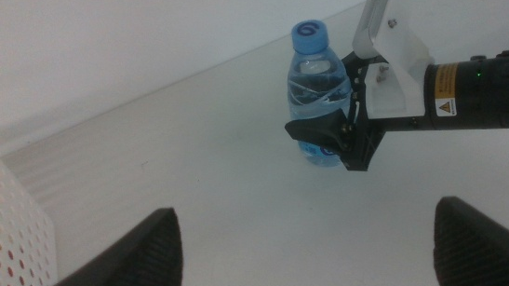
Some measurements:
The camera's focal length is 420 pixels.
**Question:** Align with the dustbin @ 22,227: left or right? Use a full sentence.
**Answer:** To bring the tool in line with the dustbin @ 22,227, nudge it left.

**Question:** how far left-right is the bottle @ 314,97 relative to the hand
Use a full sentence.
**Answer:** The arm's lateral step to align the jaws with the bottle @ 314,97 is 0.5 inches to the right.

**Question:** how far is the bottle @ 314,97 in front of gripper along the direction its pointing
Use a full sentence.
**Answer:** Moving straight along its axis, the tool tip reaches the level of the bottle @ 314,97 after 10.2 inches.

**Question:** If we only count the gripper's forward direction, how far is the dustbin @ 22,227 from the fingertips? Use a full sentence.
**Answer:** Projected onto the approach axis, the distance from the fingertips to the dustbin @ 22,227 comes to 9.2 inches.

